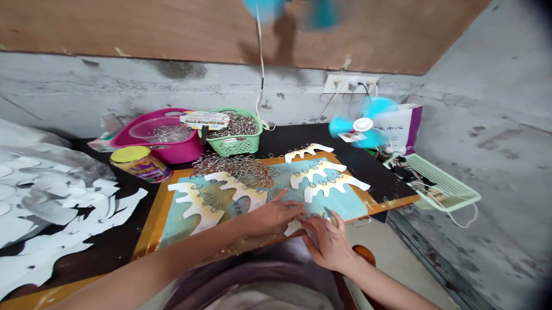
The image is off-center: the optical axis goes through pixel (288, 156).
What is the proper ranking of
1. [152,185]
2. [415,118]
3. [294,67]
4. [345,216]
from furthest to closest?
[415,118] > [294,67] > [152,185] > [345,216]

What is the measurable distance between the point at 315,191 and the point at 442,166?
32.64 inches

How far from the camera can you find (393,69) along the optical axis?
1.871 ft

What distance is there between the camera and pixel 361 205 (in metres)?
0.389

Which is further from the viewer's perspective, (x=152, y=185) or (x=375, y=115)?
(x=375, y=115)

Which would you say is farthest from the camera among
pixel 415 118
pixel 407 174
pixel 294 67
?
pixel 415 118

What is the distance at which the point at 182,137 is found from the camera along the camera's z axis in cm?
51.0

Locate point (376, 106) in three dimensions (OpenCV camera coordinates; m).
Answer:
(0.461, -0.347, 0.710)

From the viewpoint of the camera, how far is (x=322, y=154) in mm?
549

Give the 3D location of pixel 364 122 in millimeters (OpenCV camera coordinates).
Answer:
(277, -167, 492)

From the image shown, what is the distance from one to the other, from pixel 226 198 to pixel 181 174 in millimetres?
185

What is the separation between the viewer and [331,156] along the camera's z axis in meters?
0.543

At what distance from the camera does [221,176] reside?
40.3 centimetres

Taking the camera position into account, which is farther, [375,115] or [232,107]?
[375,115]

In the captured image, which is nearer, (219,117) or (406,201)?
(406,201)

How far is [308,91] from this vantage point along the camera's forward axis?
0.578m

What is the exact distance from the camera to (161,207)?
0.339 meters

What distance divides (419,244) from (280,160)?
1287mm

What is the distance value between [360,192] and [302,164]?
0.723ft

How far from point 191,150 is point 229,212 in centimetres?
28.5

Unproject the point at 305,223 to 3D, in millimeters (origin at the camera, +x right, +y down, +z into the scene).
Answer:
(41, 209, 316)

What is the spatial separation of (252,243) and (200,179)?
0.272 meters

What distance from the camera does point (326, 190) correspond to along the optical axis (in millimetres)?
412
